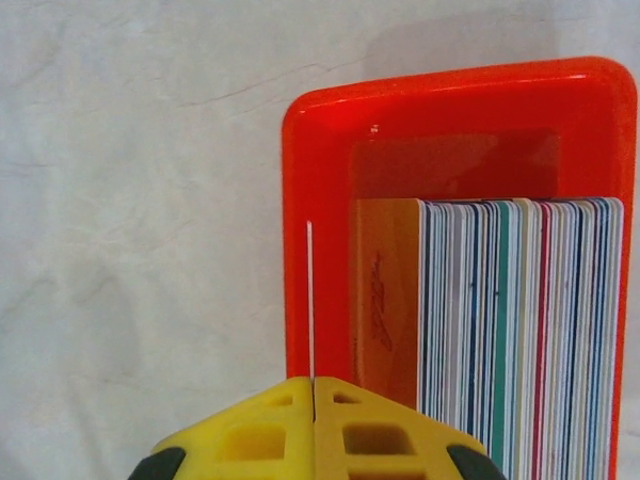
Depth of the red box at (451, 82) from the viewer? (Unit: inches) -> about 4.7 inches
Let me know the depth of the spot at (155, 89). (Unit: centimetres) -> about 20.8 centimetres
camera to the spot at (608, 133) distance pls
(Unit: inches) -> about 4.5 inches
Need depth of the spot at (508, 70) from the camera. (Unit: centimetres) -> about 11.8 centimetres
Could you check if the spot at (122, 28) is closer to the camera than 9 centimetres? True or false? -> false
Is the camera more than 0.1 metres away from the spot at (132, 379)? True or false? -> true
